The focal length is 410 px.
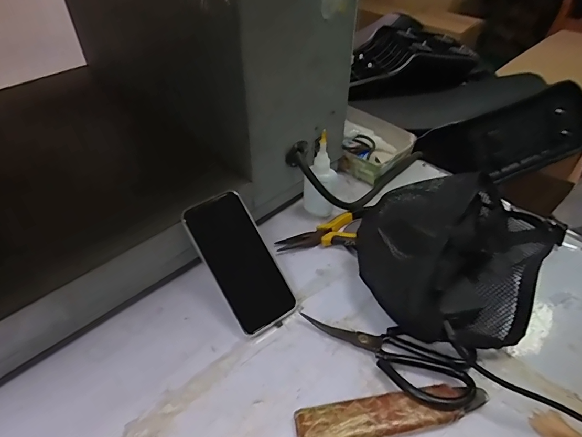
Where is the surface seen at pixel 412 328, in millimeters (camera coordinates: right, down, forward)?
(128, 116, 426)

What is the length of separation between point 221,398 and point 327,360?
11.9cm

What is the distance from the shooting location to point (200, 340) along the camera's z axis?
456 mm

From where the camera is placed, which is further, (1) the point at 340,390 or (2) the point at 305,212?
(2) the point at 305,212

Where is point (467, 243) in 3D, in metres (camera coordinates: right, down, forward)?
(0.202, 0.029, 0.463)

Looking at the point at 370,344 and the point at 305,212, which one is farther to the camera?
the point at 305,212

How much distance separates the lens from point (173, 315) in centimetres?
48.2

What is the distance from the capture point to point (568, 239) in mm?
543

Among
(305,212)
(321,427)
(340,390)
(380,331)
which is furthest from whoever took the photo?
(305,212)

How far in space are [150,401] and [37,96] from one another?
2.144 feet

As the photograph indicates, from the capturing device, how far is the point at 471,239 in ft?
1.520

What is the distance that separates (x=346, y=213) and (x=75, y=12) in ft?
1.993

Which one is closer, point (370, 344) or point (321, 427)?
point (321, 427)

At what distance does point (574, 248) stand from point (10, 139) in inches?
37.84

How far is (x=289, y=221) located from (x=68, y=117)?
532 mm

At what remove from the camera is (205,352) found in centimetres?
44.6

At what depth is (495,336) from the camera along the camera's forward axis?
1.412 ft

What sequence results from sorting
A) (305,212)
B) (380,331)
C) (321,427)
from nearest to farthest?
(321,427), (380,331), (305,212)

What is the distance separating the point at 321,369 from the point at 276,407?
0.061 m

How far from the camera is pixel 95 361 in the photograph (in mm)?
439

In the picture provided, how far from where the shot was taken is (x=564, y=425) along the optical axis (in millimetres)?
389

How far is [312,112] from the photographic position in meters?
0.537

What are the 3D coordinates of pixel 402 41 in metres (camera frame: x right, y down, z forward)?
(0.311, -0.490, 1.124)
